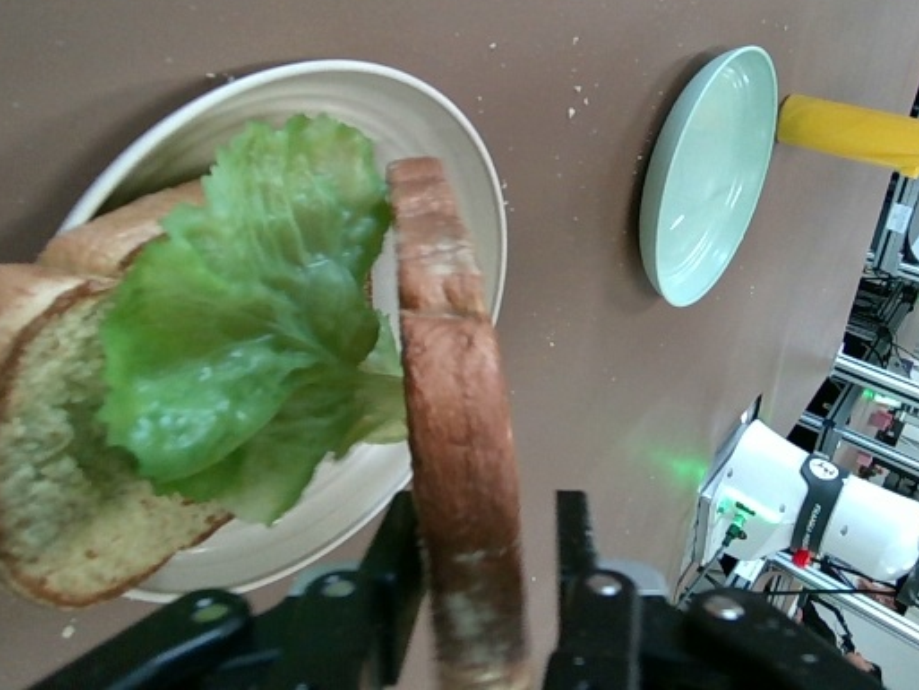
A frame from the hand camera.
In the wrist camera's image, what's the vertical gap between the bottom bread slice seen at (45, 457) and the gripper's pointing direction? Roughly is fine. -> Up by 17 millimeters.
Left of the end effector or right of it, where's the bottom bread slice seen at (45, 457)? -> Left.
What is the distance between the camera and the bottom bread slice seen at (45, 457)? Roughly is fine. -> 164 millimeters.
